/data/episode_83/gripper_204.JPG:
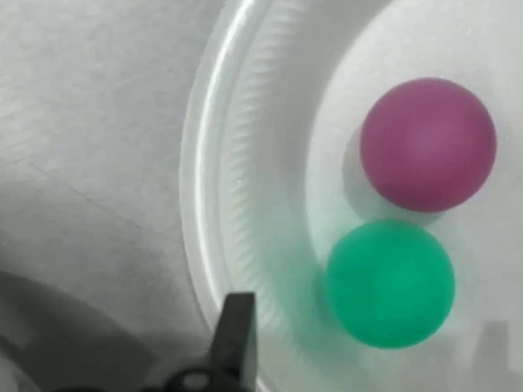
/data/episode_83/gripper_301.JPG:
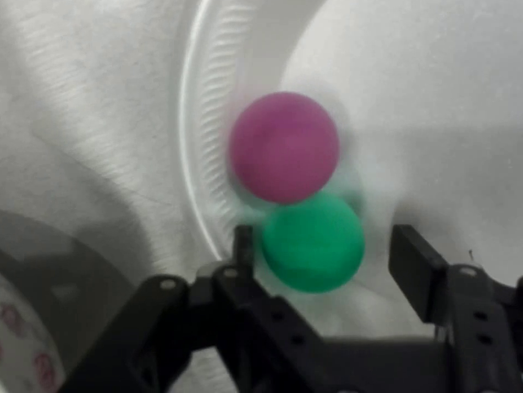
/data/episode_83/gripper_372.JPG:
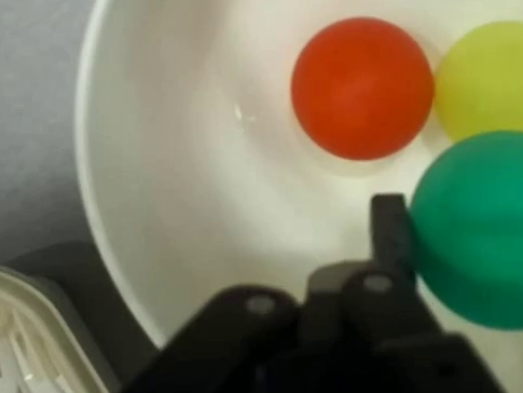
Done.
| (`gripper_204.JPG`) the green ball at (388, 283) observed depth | 8 inches. |
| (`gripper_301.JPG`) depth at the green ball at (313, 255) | 6 inches. |
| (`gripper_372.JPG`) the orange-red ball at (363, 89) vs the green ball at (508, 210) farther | The orange-red ball. |
